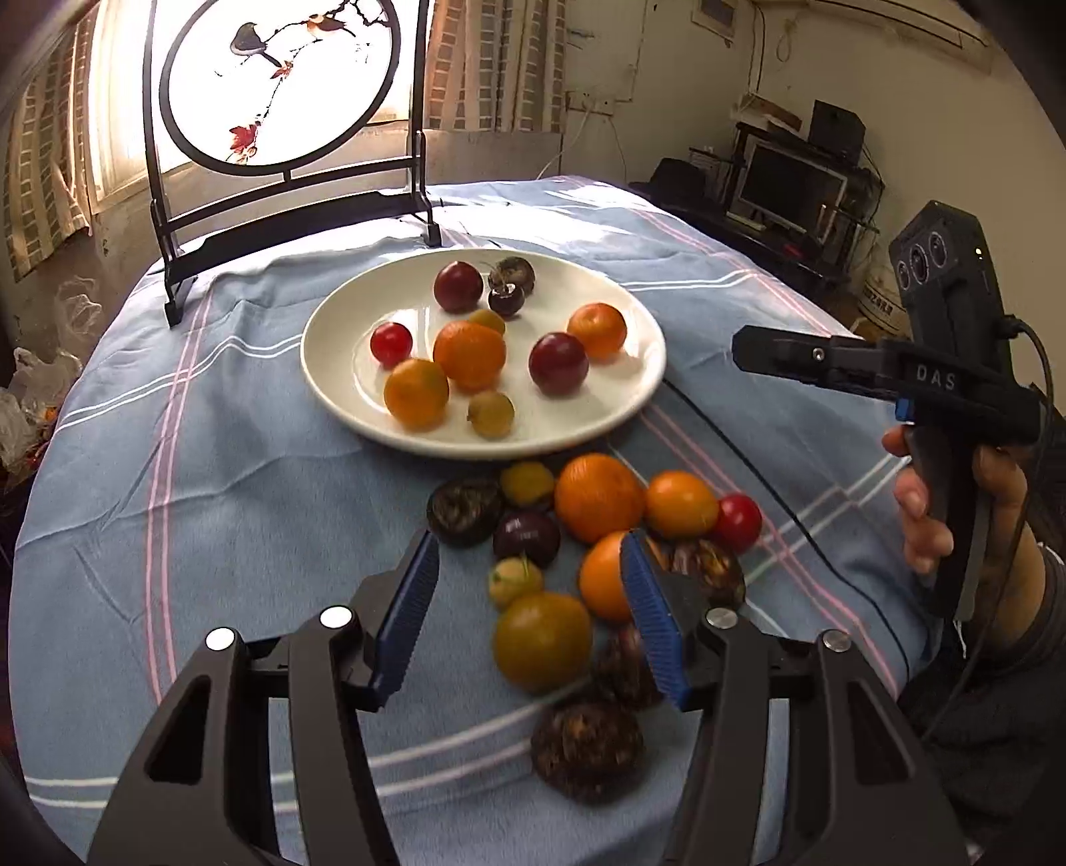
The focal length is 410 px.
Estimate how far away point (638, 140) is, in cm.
119.3
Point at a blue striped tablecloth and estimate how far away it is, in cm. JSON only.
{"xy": [200, 467], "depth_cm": 19.9}
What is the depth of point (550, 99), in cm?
85.5
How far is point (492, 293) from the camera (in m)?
0.319
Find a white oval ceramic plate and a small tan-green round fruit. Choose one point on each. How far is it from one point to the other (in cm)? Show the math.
White oval ceramic plate: pixel (333, 374), depth ≈ 24.3 cm
Small tan-green round fruit: pixel (491, 414), depth ≈ 22.2 cm
Difference across the image ≈ 11.0 cm
Depth difference = 24.3 − 22.2 = 2.1 cm
Total distance = √(difference across the image² + depth difference²) = √(11.0² + 2.1²) = 11.2 cm
